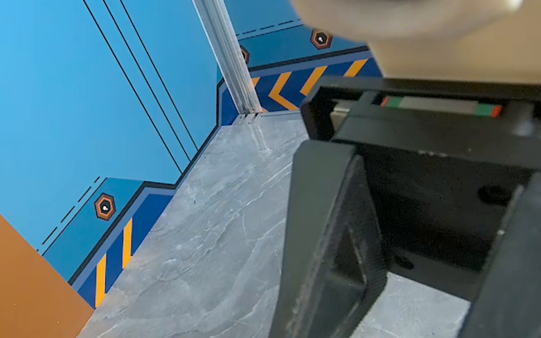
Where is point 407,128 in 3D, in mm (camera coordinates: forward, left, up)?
(119, -36, 10)

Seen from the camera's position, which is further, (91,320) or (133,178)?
(133,178)

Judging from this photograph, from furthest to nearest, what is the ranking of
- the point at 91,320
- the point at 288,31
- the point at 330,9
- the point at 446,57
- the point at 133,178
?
the point at 288,31
the point at 133,178
the point at 91,320
the point at 446,57
the point at 330,9

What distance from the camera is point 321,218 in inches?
4.59

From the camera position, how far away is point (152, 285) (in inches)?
25.49

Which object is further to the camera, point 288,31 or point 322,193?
point 288,31

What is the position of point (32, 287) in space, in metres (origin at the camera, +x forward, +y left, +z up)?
(0.552, 0.365, -0.169)

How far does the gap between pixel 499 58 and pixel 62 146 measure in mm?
634

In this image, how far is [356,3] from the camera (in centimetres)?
7.5

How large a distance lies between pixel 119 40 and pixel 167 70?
0.408 feet

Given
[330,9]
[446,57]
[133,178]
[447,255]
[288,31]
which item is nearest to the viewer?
[330,9]

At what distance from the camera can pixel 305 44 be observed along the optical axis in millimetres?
897

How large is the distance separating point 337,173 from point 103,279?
65.9cm

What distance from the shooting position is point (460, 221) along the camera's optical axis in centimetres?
12.6

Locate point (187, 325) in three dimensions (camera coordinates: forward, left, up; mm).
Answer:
(565, 126, -218)

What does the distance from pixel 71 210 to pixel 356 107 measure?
1.995 ft

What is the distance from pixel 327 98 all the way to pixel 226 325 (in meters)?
0.47

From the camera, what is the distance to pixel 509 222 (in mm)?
95

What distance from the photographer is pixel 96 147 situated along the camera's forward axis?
665 mm

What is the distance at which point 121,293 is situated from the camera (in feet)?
2.15

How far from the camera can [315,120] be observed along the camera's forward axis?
145 mm

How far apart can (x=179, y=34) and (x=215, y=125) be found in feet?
0.67
